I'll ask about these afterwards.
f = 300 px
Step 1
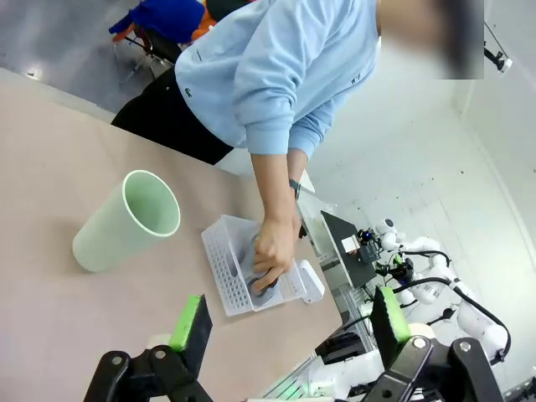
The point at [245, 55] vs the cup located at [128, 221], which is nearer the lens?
The cup located at [128, 221]

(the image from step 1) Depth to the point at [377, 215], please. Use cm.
Approx. 326 centimeters

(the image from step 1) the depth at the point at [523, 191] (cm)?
Approx. 225 centimeters

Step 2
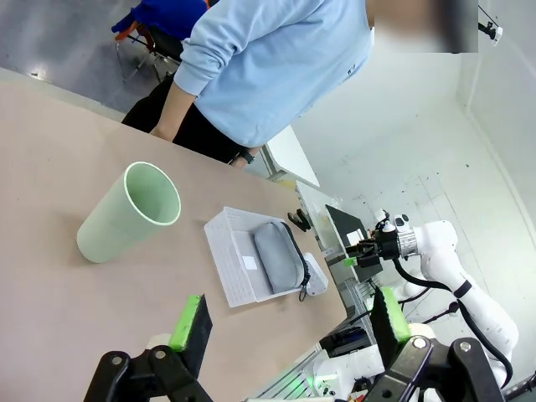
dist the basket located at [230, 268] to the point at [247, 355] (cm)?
Approx. 19 centimeters

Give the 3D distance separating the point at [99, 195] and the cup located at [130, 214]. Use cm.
Approx. 20 centimeters

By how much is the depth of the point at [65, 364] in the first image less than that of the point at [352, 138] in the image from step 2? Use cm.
288 centimeters

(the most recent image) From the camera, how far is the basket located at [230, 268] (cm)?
Approx. 61 centimeters

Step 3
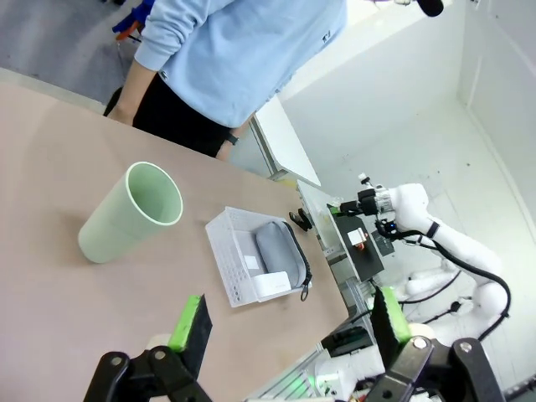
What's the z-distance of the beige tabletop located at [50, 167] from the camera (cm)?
Approx. 39 centimeters

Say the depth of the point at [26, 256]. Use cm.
Approx. 30 centimeters

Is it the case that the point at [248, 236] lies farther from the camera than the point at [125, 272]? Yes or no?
Yes

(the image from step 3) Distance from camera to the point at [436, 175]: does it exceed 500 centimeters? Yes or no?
No

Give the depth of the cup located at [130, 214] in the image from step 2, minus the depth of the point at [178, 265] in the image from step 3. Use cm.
-23 centimeters

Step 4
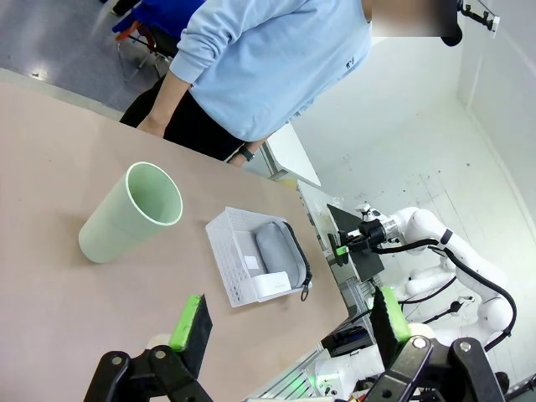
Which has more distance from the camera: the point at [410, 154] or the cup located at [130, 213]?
The point at [410, 154]

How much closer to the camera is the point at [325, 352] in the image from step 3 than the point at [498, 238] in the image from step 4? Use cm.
138 centimeters

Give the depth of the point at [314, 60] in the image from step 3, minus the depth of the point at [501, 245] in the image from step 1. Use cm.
-39 centimeters

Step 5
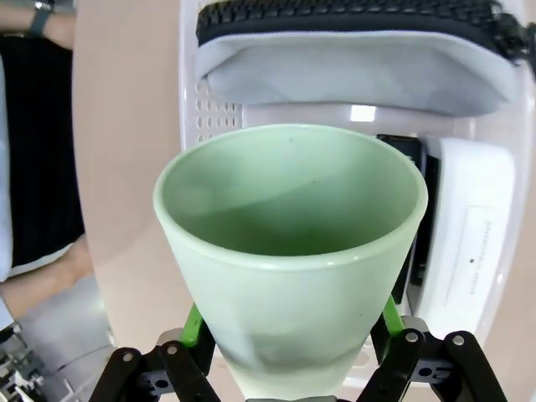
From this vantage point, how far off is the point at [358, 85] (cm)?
Approx. 17 centimeters

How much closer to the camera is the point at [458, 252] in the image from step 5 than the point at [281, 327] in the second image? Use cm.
58 centimeters

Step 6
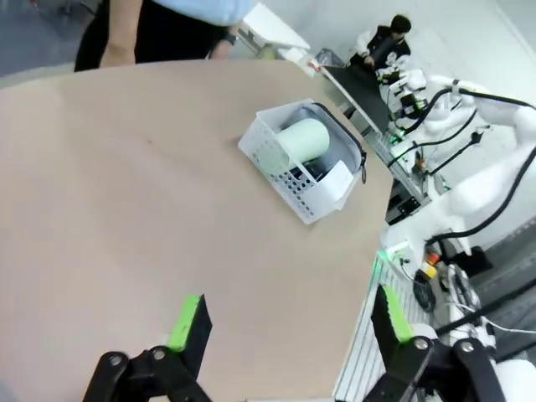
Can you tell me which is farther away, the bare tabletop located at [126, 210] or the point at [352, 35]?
The point at [352, 35]

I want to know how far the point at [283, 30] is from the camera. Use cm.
Approx. 132 centimeters

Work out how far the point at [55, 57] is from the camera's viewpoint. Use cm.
Approx. 141 centimeters

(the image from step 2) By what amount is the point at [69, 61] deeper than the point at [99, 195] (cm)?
Approx. 118 centimeters

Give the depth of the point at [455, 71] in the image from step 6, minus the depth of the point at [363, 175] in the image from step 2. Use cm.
-100 centimeters

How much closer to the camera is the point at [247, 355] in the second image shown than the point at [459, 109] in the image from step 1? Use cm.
239 centimeters

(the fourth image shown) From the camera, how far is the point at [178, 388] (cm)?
Approx. 8 centimeters

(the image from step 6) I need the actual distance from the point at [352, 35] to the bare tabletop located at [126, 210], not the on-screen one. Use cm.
Approx. 327 centimeters

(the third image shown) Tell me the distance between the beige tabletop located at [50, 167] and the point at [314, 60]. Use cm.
Approx. 208 centimeters

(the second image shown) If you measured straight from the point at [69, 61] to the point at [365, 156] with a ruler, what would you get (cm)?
Approx. 316 centimeters

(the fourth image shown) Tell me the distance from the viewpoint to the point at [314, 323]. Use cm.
Approx. 88 centimeters

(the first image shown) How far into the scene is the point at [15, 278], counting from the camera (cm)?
Approx. 27 centimeters

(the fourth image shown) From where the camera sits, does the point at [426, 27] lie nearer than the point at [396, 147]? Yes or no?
Yes

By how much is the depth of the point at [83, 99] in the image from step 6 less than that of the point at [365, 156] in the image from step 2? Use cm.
311 centimeters

